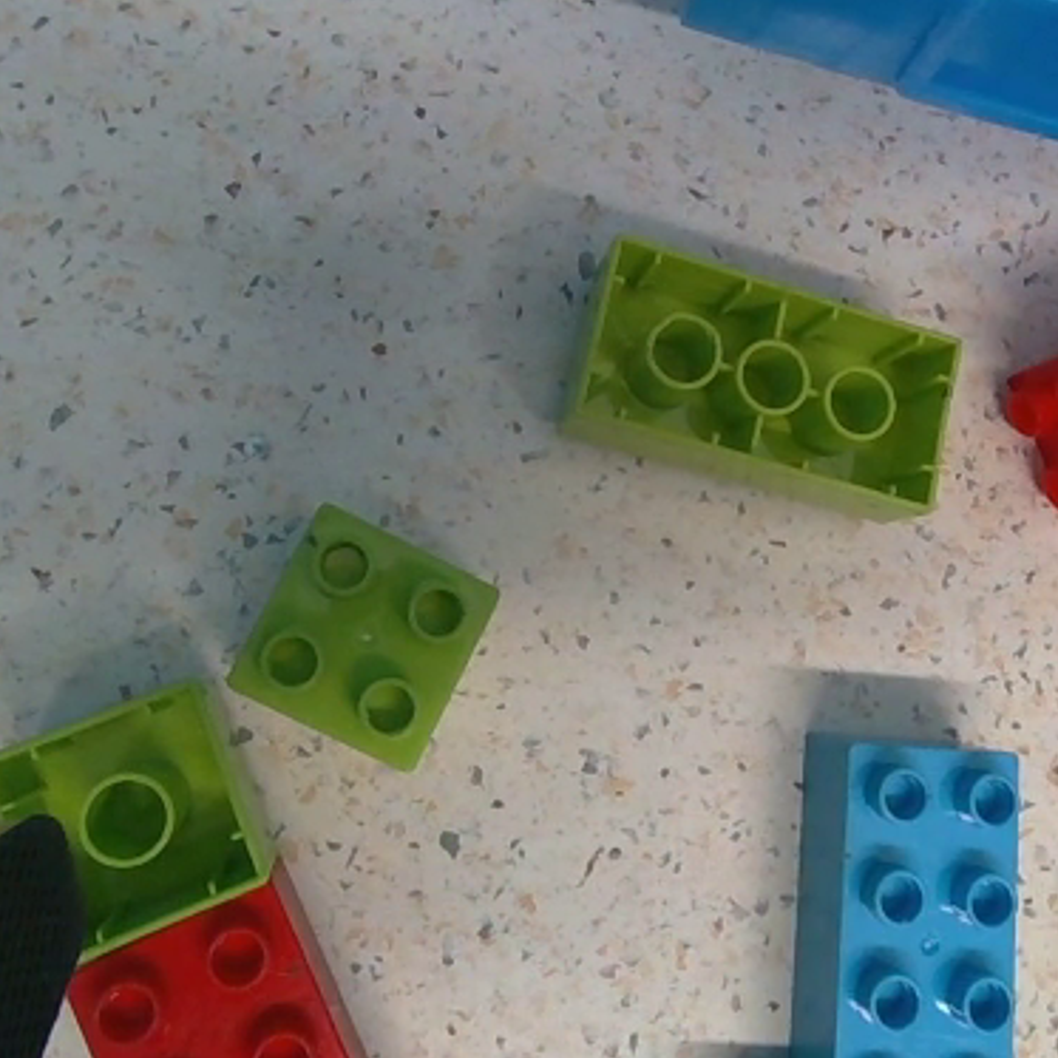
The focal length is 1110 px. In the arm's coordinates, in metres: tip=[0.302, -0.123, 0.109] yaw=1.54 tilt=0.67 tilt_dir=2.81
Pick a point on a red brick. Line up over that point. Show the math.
Red brick: pixel (219, 1048)
Going straight down, the gripper lands at: (472, 772)
Error right in the picture ≈ -0.038 m
Error up in the picture ≈ -0.037 m
Picture right, in the arm's axes = (cos(yaw), sin(yaw)) = (cos(1.54), sin(1.54)) = (0.031, 1.000)
Picture up, in the arm's axes = (-sin(yaw), cos(yaw)) = (-1.000, 0.031)
Move = error right × picture right + error up × picture up = -0.038 × (0.031, 1.000) + (-0.037) × (-1.000, 0.031) = (0.036, -0.039) m
Target = tip + move = (0.302, -0.123) + (0.036, -0.039) = (0.338, -0.162) m
Length of the move = √(0.036² + (-0.039)²) = 0.053 m
Already lined up (within 0.02 m)? 0.053 ≥ 0.02, so no
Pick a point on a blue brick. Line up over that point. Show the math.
Blue brick: pixel (906, 934)
Going straight down, the gripper lands at: (472, 772)
Error right in the picture ≈ 0.070 m
Error up in the picture ≈ -0.025 m
Picture right, in the arm's axes = (cos(yaw), sin(yaw)) = (cos(1.54), sin(1.54)) = (0.031, 1.000)
Picture up, in the arm's axes = (-sin(yaw), cos(yaw)) = (-1.000, 0.031)
Move = error right × picture right + error up × picture up = 0.070 × (0.031, 1.000) + (-0.025) × (-1.000, 0.031) = (0.027, 0.069) m
Target = tip + move = (0.302, -0.123) + (0.027, 0.069) = (0.329, -0.054) m
Length of the move = √(0.027² + 0.069²) = 0.074 m
Already lined up (within 0.02 m)? 0.074 ≥ 0.02, so no
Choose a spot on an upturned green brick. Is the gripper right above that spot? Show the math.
Upturned green brick: pixel (764, 375)
Going straight down, the gripper lands at: (472, 772)
Error right in the picture ≈ 0.048 m
Error up in the picture ≈ 0.069 m
Picture right, in the arm's axes = (cos(yaw), sin(yaw)) = (cos(1.54), sin(1.54)) = (0.031, 1.000)
Picture up, in the arm's axes = (-sin(yaw), cos(yaw)) = (-1.000, 0.031)
Move = error right × picture right + error up × picture up = 0.048 × (0.031, 1.000) + 0.069 × (-1.000, 0.031) = (-0.068, 0.050) m
Target = tip + move = (0.302, -0.123) + (-0.068, 0.050) = (0.234, -0.073) m
Length of the move = √((-0.068)² + 0.050²) = 0.084 m
Lined up (within 0.02 m)? 0.084 ≥ 0.02, so no
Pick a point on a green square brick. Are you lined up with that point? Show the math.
Green square brick: pixel (361, 636)
Going straight down, the gripper lands at: (472, 772)
Error right in the picture ≈ -0.020 m
Error up in the picture ≈ 0.022 m
Picture right, in the arm's axes = (cos(yaw), sin(yaw)) = (cos(1.54), sin(1.54)) = (0.031, 1.000)
Picture up, in the arm's axes = (-sin(yaw), cos(yaw)) = (-1.000, 0.031)
Move = error right × picture right + error up × picture up = -0.020 × (0.031, 1.000) + 0.022 × (-1.000, 0.031) = (-0.023, -0.019) m
Target = tip + move = (0.302, -0.123) + (-0.023, -0.019) = (0.279, -0.142) m
Length of the move = √((-0.023)² + (-0.019)²) = 0.030 m
Lined up (within 0.02 m)? 0.030 ≥ 0.02, so no
